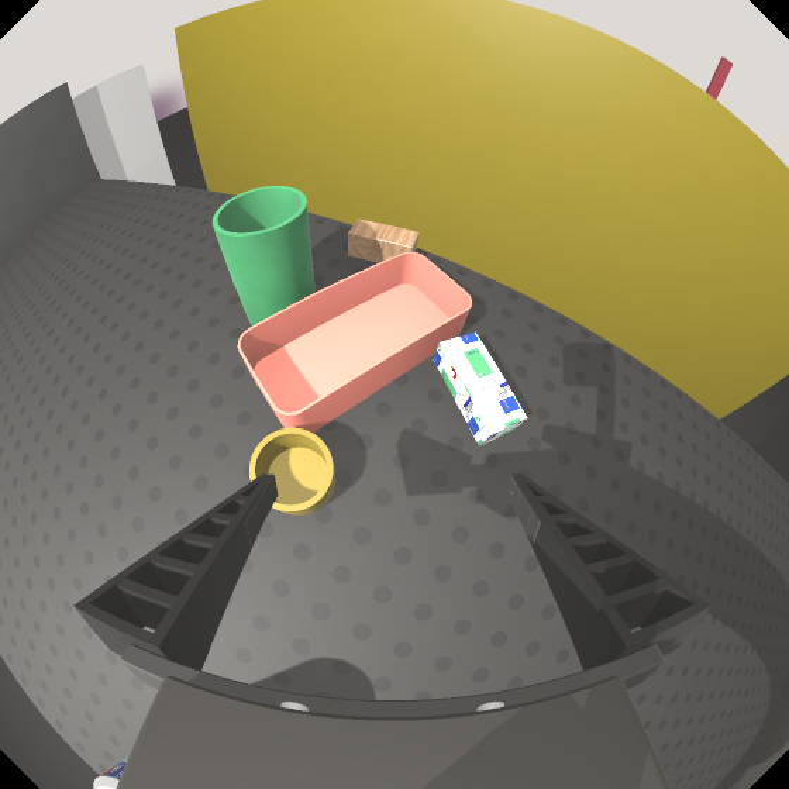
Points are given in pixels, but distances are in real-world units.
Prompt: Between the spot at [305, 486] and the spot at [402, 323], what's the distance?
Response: 7 in

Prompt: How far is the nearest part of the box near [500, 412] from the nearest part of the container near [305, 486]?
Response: 4 in

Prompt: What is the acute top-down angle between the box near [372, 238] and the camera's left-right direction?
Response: 16°

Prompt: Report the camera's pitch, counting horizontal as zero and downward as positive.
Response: 63°

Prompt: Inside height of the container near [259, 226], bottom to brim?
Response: 4 in

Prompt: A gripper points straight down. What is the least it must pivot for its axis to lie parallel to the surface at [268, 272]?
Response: 1°

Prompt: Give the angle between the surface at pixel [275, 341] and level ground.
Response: 89°

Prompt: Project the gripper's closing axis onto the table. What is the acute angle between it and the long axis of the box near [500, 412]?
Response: 67°

